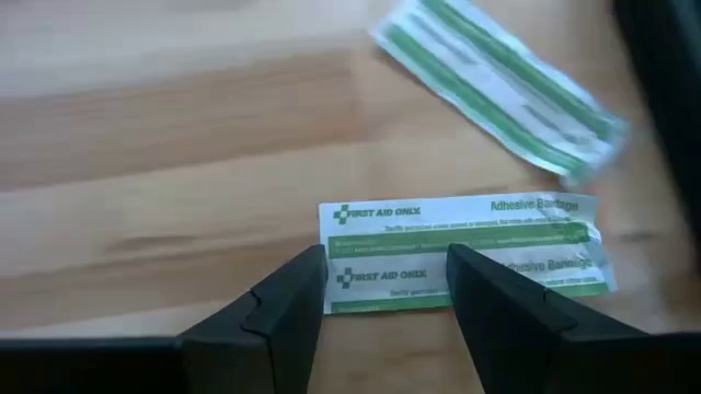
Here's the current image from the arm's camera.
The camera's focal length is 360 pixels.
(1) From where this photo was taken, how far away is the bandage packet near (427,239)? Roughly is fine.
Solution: 0.12m.
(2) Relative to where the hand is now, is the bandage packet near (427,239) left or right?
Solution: Right.
